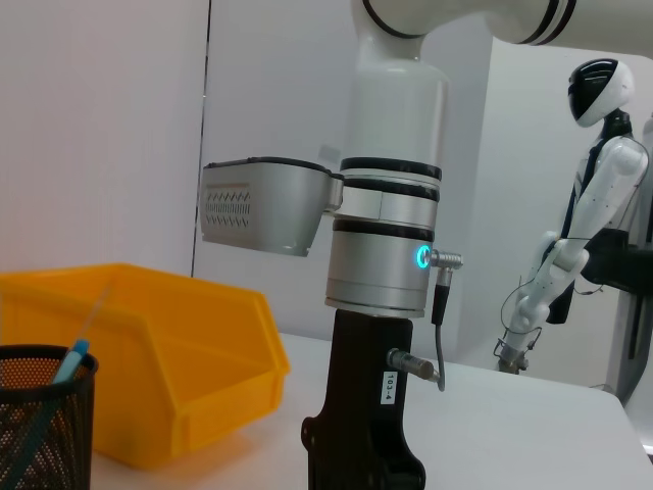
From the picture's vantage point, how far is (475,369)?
2.622 feet

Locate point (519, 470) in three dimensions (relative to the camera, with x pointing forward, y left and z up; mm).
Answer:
(519, -165, -184)

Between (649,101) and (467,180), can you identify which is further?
(649,101)

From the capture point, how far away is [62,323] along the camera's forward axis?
47.5 centimetres

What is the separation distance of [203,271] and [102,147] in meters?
0.28

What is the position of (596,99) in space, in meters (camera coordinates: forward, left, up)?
(1.944, -0.855, 0.460)

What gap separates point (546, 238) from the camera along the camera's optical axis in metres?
2.12

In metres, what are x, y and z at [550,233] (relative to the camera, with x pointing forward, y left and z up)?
(2.164, -0.796, 0.051)

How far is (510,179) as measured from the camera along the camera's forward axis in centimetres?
252.4

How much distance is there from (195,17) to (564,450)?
69.0 centimetres

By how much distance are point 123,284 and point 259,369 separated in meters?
0.17

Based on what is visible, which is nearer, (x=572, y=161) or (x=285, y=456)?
(x=285, y=456)

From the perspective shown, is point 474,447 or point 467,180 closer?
point 474,447

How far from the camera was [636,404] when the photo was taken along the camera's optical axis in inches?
74.88

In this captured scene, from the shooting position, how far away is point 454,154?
81.8 centimetres

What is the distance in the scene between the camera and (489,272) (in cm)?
258.2

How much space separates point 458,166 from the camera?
0.82 m

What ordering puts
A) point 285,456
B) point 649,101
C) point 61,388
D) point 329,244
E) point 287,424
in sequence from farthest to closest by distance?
point 649,101
point 329,244
point 287,424
point 285,456
point 61,388

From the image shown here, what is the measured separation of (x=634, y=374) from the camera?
74.86 inches

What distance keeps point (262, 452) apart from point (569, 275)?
1.56m

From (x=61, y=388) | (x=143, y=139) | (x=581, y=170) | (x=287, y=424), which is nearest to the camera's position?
(x=61, y=388)

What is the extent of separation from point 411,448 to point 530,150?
2.17 m

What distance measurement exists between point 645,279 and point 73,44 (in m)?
1.80
